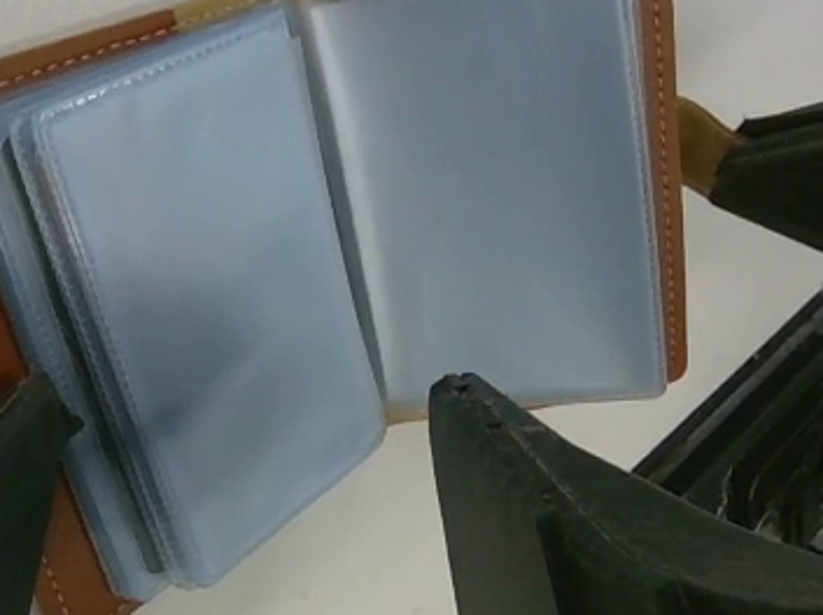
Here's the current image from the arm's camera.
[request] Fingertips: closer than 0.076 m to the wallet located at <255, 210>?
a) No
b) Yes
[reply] b) Yes
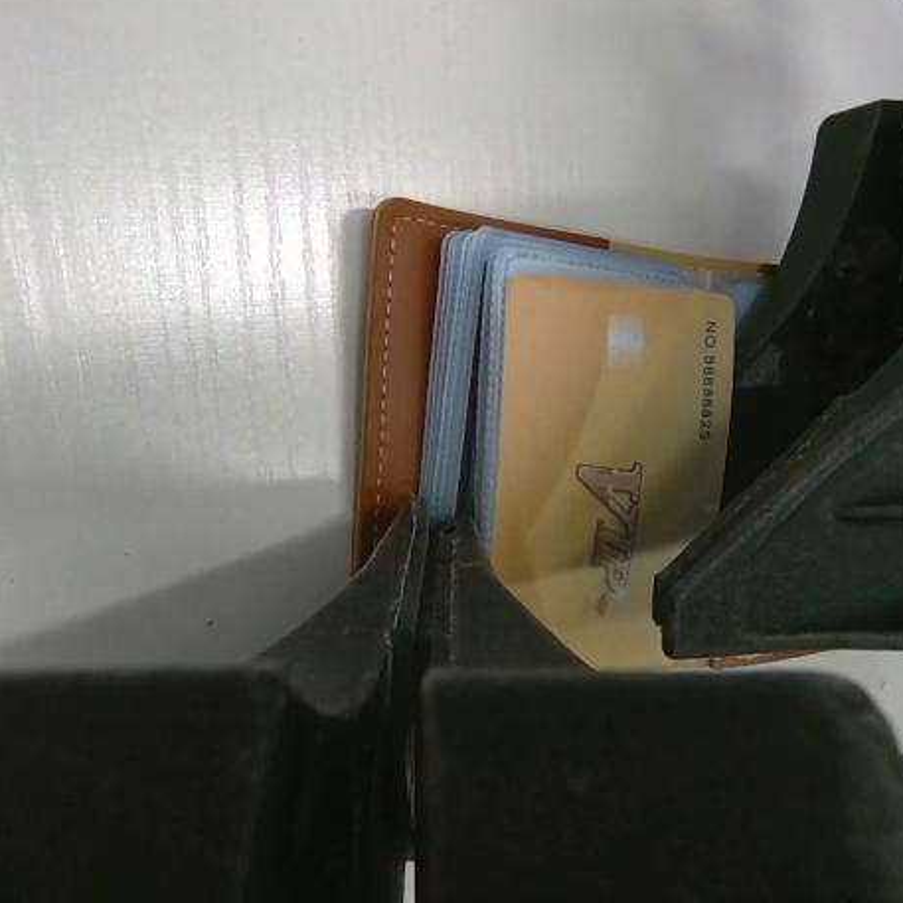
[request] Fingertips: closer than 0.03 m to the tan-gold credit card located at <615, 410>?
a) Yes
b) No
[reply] b) No
